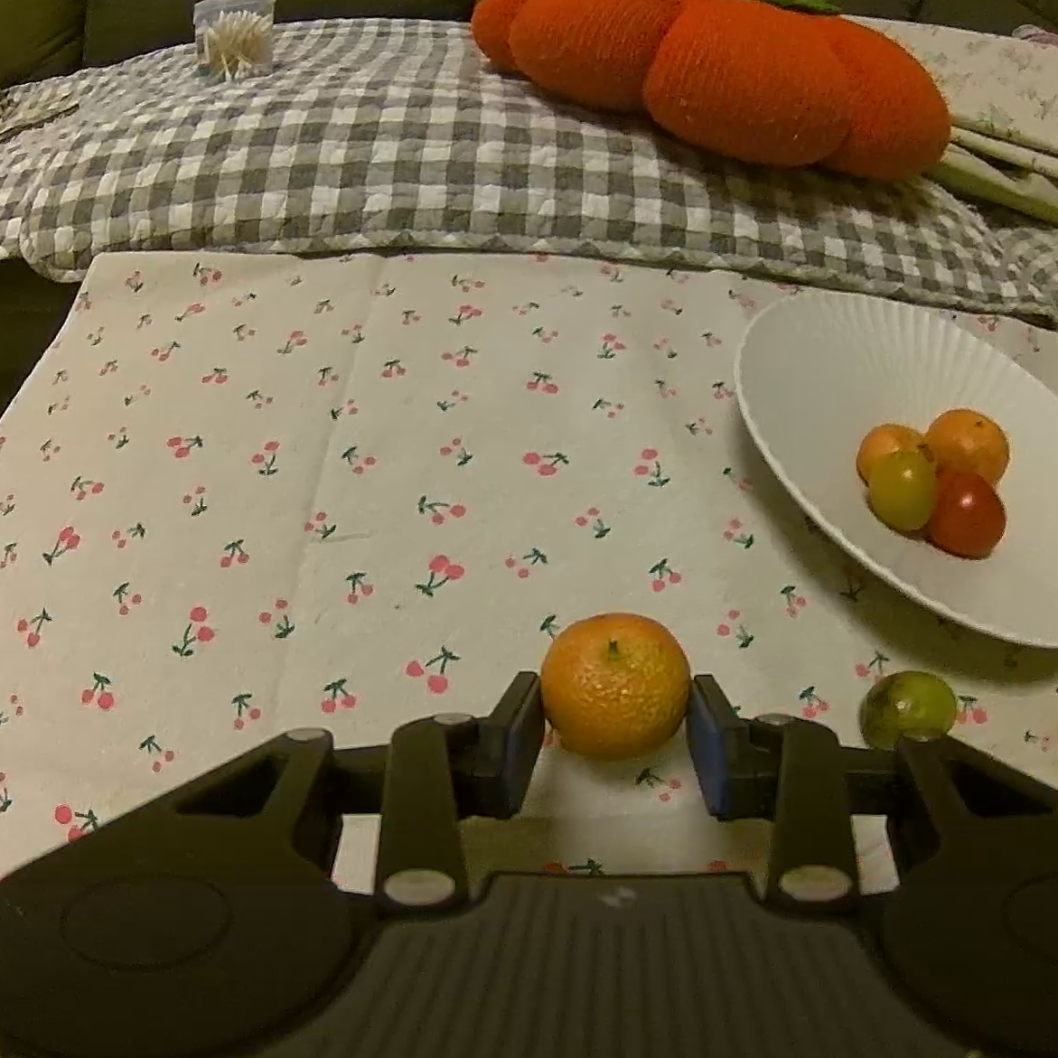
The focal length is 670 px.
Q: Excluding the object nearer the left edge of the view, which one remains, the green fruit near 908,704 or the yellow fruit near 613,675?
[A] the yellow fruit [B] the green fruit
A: B
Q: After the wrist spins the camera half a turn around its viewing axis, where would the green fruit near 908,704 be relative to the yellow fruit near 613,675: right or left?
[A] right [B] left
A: B
